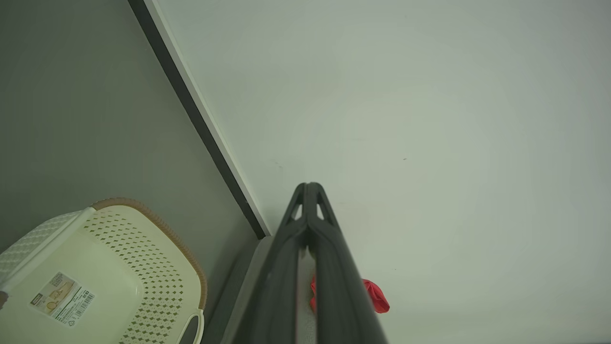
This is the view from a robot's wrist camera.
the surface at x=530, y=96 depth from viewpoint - 21 inches.
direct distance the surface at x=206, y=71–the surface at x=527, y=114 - 31 inches.
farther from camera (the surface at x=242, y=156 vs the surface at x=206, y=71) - The surface at x=242, y=156.
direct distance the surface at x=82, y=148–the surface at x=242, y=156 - 14 inches.
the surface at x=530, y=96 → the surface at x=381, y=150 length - 14 inches.
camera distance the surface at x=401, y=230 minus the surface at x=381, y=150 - 5 inches.
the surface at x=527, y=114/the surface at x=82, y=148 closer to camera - The surface at x=82, y=148.
